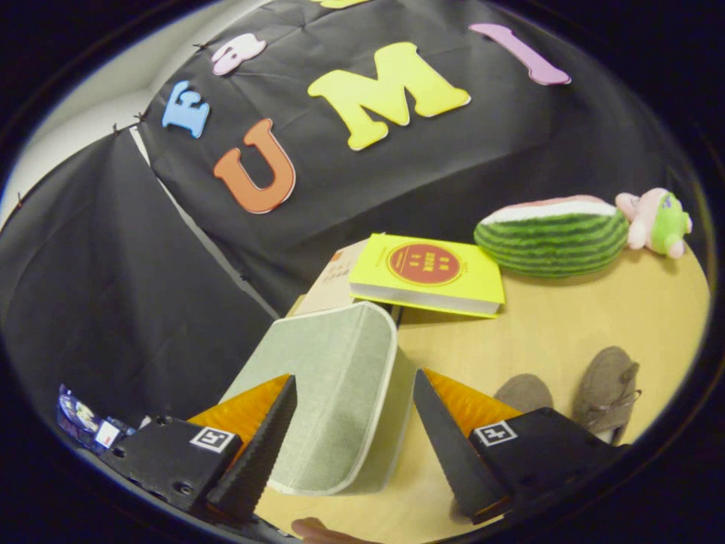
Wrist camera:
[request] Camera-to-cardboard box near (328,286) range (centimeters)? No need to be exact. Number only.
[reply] 53
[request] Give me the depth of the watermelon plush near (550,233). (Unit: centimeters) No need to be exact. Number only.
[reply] 29
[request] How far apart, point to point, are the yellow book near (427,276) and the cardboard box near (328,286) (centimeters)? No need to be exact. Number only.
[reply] 23
